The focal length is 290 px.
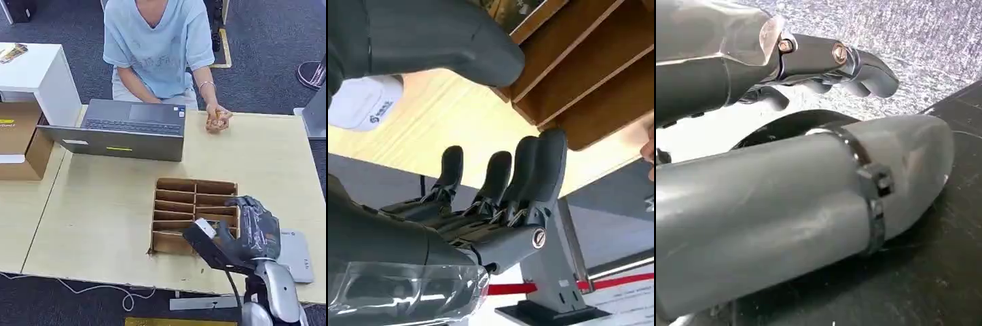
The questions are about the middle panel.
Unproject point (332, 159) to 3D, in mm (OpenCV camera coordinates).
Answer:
(-817, -15, 1605)

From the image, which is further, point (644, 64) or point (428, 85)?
point (428, 85)

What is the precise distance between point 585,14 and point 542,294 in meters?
1.359

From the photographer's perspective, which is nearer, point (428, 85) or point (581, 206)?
point (428, 85)

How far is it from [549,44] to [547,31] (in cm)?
1.1

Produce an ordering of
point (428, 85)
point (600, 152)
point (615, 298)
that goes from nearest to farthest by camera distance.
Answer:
1. point (428, 85)
2. point (600, 152)
3. point (615, 298)

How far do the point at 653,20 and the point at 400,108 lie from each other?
0.899 ft

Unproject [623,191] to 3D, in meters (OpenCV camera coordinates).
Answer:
(1.375, 0.300, 2.914)

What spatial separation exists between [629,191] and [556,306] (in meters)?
2.104

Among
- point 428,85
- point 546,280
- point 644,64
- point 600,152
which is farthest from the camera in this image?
point 546,280

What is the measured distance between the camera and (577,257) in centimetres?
191.8

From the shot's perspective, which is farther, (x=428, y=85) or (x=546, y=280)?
(x=546, y=280)

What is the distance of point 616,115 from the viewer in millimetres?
191

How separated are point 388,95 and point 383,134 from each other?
9.6 cm

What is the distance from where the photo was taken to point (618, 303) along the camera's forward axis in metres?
6.814

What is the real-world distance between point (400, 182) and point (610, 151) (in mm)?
1575

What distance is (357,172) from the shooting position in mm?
1731

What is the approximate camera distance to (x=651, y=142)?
459mm

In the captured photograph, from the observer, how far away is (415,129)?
1.271 feet

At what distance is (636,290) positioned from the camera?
661.2cm

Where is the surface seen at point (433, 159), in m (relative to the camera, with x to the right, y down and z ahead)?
(-0.086, -0.004, 0.458)

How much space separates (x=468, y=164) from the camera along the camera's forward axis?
1.605 feet

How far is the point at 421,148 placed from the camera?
0.427 metres
